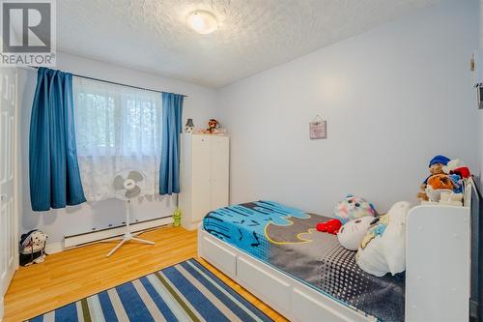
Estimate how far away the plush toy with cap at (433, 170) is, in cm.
166.3
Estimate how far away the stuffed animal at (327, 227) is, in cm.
212.1
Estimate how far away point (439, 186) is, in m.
1.406
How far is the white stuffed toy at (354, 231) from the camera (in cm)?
166.9
